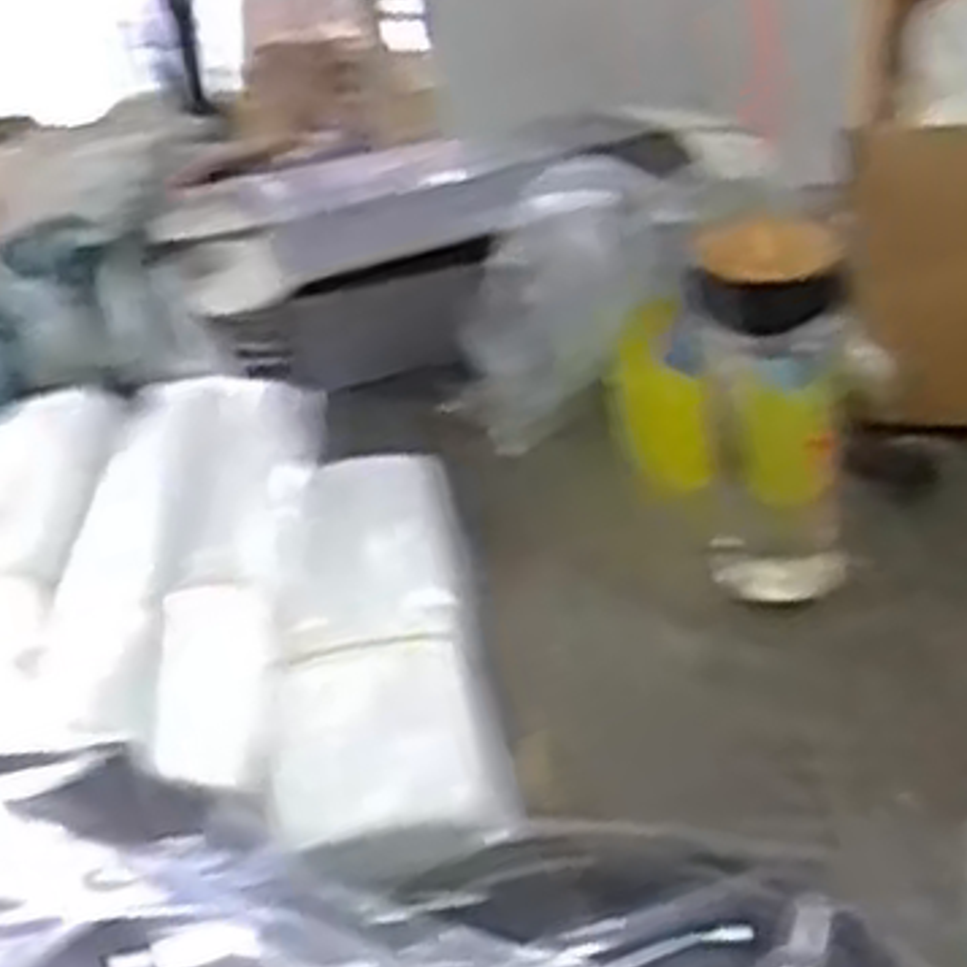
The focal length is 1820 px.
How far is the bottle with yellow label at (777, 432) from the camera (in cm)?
81.1
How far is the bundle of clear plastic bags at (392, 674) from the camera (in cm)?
81.0
